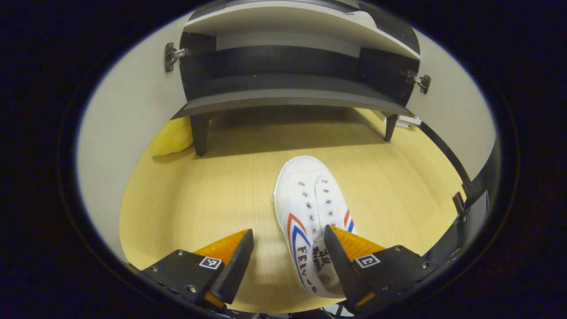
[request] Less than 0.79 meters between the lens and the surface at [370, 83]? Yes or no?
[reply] Yes.
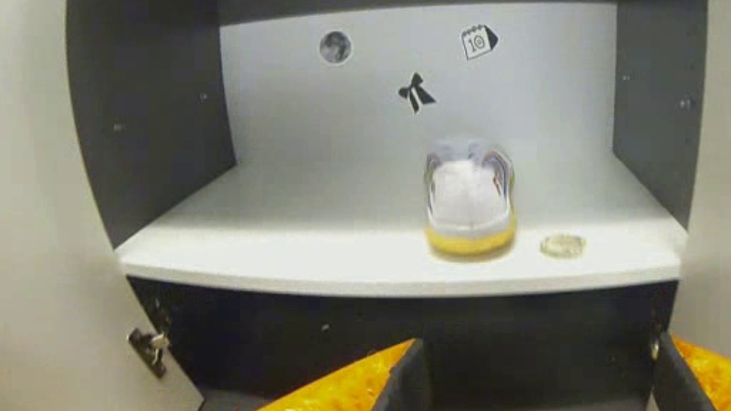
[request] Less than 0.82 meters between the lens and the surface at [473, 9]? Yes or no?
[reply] Yes.
